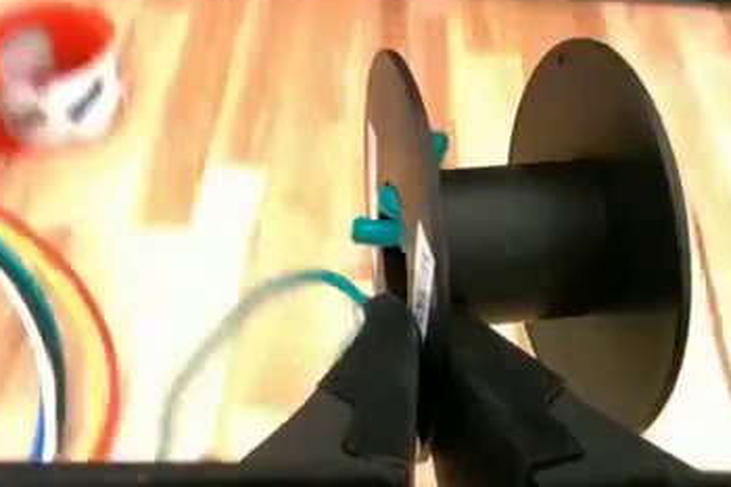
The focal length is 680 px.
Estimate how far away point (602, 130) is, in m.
0.111
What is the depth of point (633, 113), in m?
0.103
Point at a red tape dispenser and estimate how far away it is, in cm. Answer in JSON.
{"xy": [19, 93], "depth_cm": 40.9}
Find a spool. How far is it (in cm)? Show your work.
Pixel: (554, 230)
Edge pixels: (382, 249), (685, 229)
Size in pixels = √((685 − 382)² + (249 − 229)²) = 304 px
Actual size ≈ 5.1 cm
Depth = focal length × actual size / size in pixels = 680 × 5.1 / 304 = 11.4 cm
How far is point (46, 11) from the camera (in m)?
0.447
